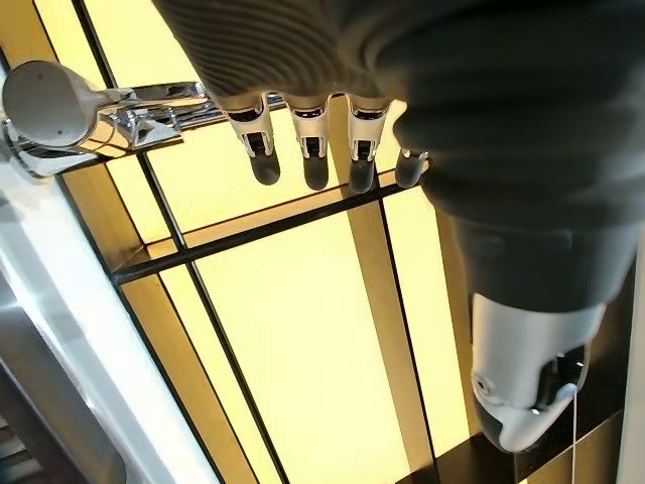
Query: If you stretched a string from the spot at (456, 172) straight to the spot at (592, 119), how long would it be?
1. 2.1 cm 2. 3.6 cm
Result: 1.
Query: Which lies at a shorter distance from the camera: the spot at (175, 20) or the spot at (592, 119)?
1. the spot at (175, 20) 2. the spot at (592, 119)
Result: 2.
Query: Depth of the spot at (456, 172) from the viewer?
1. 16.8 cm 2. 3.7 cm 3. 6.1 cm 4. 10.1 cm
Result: 3.
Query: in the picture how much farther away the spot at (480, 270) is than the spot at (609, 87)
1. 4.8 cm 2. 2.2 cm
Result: 2.
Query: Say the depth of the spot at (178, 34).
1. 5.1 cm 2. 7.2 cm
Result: 2.
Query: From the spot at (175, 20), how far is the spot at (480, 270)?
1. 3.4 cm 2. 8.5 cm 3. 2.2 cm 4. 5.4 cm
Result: 2.
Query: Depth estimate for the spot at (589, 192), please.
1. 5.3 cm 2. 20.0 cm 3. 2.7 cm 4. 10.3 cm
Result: 1.
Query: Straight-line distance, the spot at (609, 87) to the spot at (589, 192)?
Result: 1.6 cm
